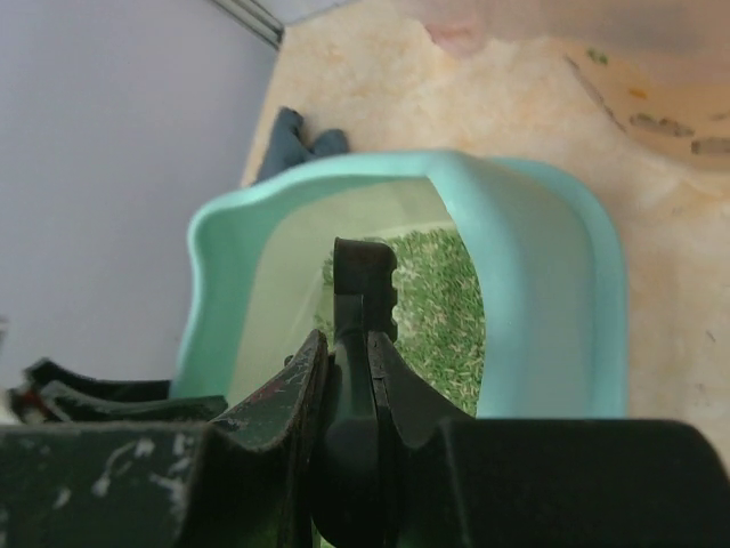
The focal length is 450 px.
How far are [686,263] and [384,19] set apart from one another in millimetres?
422

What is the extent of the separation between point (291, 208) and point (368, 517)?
33.6cm

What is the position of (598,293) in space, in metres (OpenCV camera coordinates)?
(0.115, 0.008, 0.219)

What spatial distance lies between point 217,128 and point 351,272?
0.595m

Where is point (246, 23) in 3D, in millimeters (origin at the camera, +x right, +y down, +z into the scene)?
(-184, -396, 690)

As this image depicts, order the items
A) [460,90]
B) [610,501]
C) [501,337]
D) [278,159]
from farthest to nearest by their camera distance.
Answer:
[278,159], [460,90], [501,337], [610,501]

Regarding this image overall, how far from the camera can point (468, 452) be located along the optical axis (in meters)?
0.035

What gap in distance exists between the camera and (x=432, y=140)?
0.435 meters

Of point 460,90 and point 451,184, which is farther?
point 460,90

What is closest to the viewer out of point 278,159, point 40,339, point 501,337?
point 501,337

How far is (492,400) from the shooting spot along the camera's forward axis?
18.3 centimetres

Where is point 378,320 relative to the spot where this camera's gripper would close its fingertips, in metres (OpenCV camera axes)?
(0.009, -0.003, 0.035)

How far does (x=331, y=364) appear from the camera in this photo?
0.126 m

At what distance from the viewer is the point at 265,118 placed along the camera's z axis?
2.148ft

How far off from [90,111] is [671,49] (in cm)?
62.5

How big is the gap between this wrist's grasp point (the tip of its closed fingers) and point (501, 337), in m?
0.071

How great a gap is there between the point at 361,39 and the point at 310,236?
0.908ft

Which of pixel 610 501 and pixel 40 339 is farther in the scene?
pixel 40 339

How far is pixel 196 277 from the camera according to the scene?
358mm

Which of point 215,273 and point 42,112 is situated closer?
point 215,273

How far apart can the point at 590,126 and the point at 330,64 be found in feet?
1.183

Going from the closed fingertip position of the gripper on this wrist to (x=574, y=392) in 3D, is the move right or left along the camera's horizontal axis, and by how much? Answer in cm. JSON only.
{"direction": "right", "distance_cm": 9.8}

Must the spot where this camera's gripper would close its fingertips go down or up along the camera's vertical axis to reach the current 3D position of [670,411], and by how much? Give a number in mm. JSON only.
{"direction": "down", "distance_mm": 60}

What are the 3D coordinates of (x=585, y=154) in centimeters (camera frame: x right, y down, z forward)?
(16.6, -9.3, 33.4)

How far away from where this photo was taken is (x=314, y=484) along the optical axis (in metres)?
0.076

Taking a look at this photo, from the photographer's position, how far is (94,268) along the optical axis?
59.1cm

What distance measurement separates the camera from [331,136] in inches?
19.91
